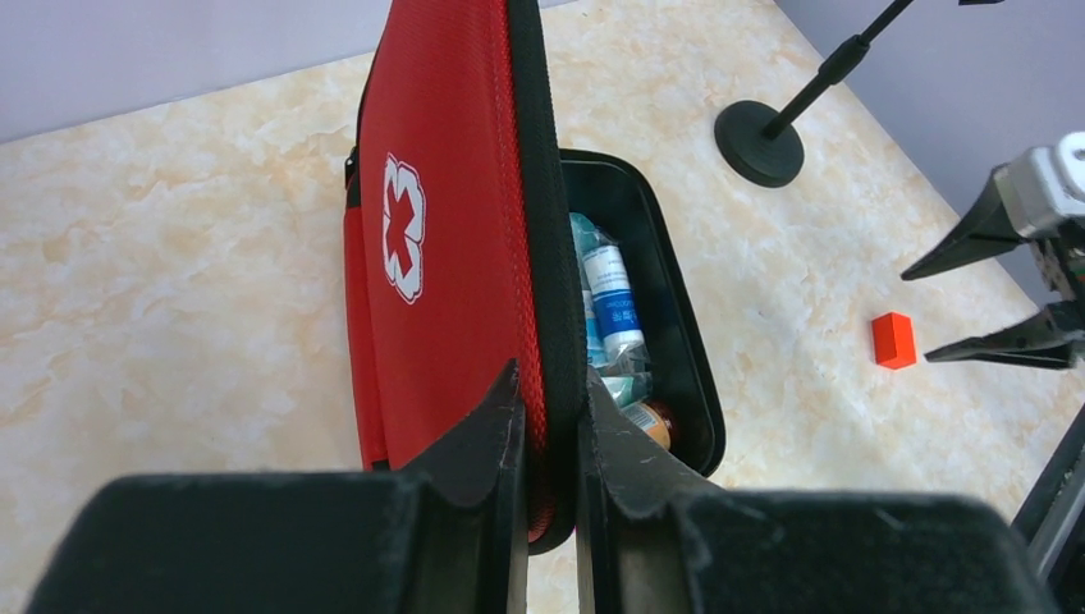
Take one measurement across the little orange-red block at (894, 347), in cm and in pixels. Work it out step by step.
Real size ≈ 5.6 cm
Edge pixels: (891, 312), (897, 368)
Apparent size = √((897 - 891)² + (368 - 312)²) = 56 px
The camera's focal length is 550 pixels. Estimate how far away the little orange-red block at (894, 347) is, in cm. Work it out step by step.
Depth = focal length · real size / apparent size = 550 · 5.6 / 56 = 55.0 cm
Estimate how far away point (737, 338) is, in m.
0.51
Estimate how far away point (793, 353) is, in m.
0.53
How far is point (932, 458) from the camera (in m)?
0.53
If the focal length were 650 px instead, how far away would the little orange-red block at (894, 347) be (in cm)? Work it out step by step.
Depth = focal length · real size / apparent size = 650 · 5.6 / 56 = 65.0 cm
